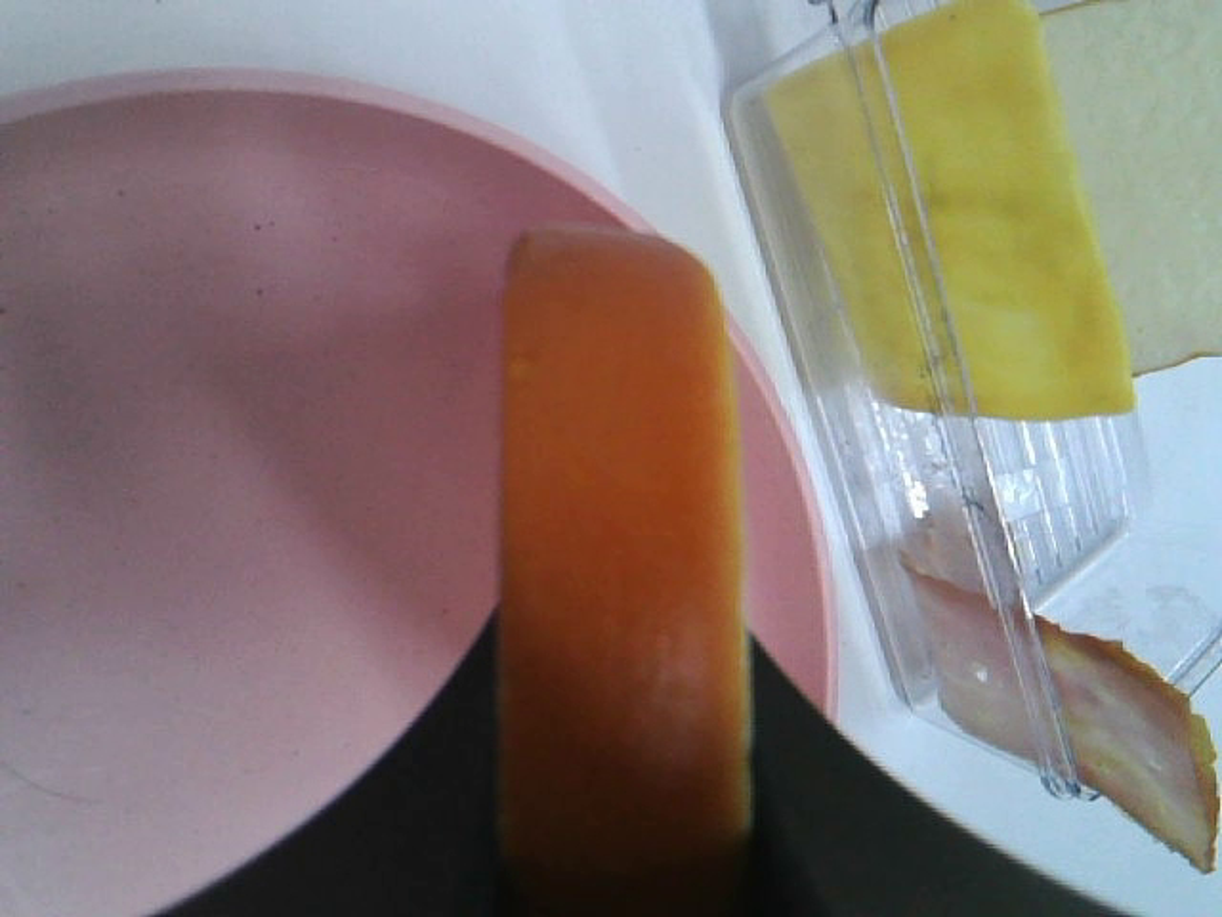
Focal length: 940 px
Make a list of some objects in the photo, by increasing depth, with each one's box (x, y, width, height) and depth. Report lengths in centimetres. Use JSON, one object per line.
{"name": "yellow cheese slice", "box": [498, 227, 252, 688], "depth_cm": 6.6}
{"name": "pink plate", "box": [0, 73, 834, 844], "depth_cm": 16.1}
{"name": "yellow cheese slice", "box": [766, 0, 368, 418], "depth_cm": 18.1}
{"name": "ham slice", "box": [909, 564, 309, 307], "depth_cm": 19.3}
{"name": "clear plastic container", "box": [726, 0, 496, 795], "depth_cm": 30.1}

